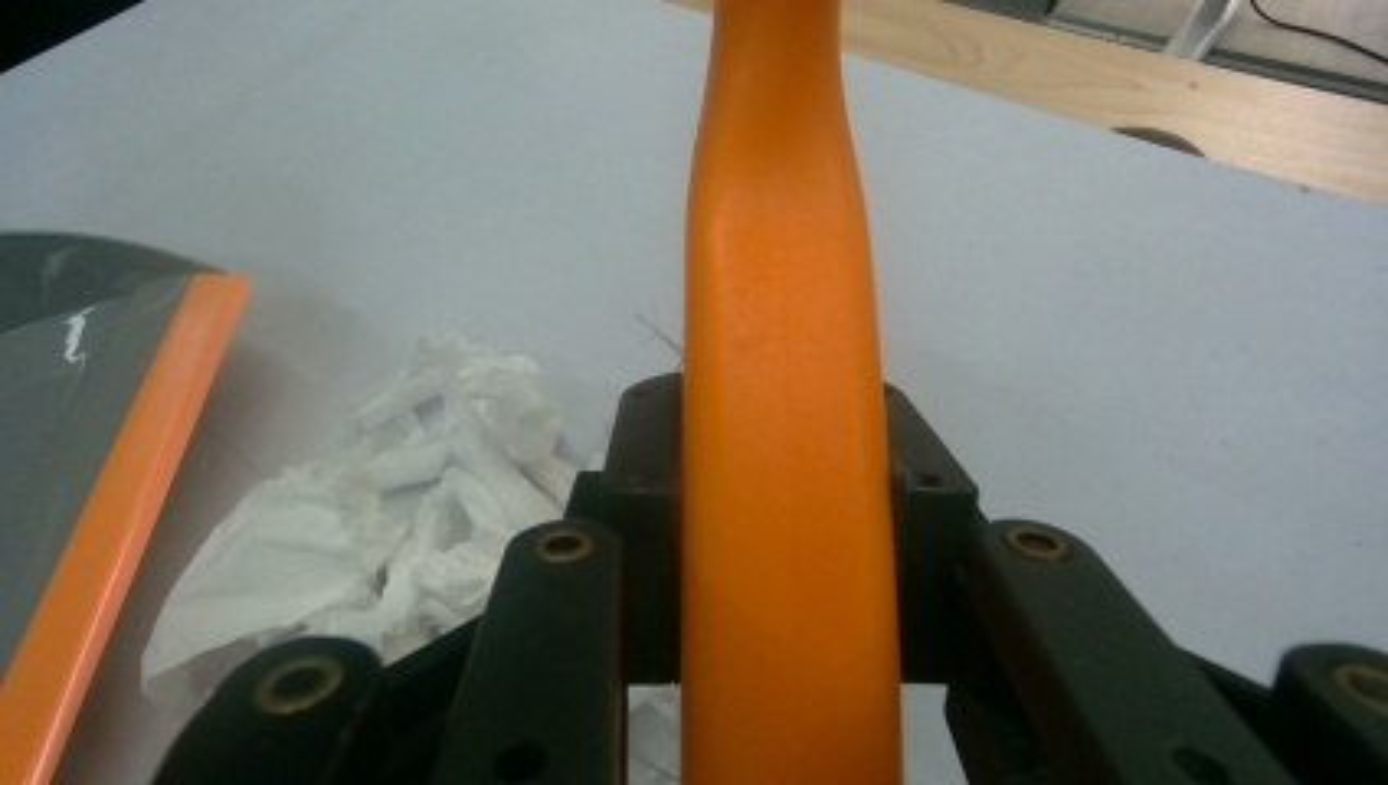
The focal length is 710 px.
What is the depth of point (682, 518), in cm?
8.1
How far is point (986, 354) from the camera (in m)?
0.23
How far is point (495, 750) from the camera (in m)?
0.05
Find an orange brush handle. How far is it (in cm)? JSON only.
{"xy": [793, 678], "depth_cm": 7.1}
